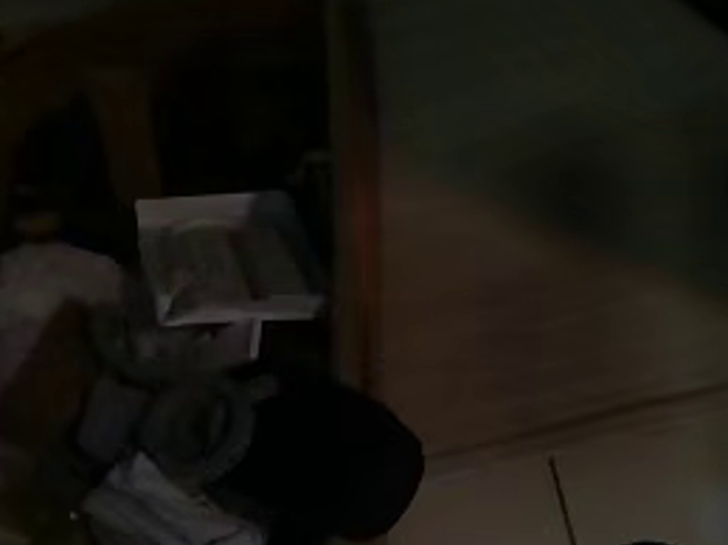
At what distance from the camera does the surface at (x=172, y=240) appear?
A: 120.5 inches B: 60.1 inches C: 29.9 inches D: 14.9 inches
C
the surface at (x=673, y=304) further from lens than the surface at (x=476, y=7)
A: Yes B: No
B
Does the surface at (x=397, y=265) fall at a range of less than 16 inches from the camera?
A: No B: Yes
A
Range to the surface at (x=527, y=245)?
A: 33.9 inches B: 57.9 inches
A
